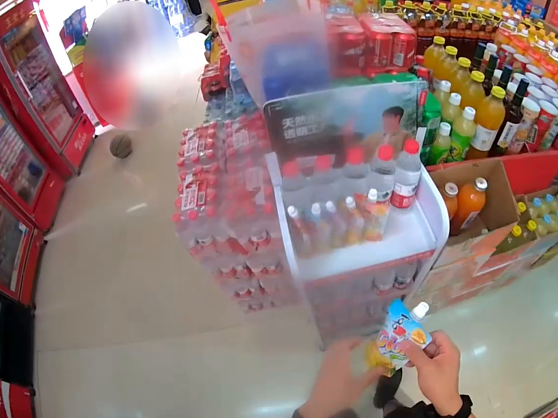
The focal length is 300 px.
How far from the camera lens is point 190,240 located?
37.85 inches

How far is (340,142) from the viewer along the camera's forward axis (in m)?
0.578

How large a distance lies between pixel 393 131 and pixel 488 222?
1.800 ft

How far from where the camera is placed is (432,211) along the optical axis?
2.029ft

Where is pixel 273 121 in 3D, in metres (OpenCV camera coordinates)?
(-0.014, -0.164, 0.544)

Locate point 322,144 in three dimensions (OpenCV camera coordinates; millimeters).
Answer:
(82, -129, 580)

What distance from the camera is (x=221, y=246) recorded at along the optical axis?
100.3 centimetres

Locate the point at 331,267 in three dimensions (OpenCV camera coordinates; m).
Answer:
(0.121, 0.137, 0.684)

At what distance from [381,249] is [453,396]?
0.426 metres

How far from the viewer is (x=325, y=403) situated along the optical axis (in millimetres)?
386

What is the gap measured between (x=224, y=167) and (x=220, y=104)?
2.581 feet

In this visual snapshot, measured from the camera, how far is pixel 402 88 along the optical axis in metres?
0.503

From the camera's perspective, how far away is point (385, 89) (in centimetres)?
50.2

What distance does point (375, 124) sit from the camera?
1.835ft

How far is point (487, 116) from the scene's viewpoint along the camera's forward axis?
637mm

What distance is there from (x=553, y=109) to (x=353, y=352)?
949mm
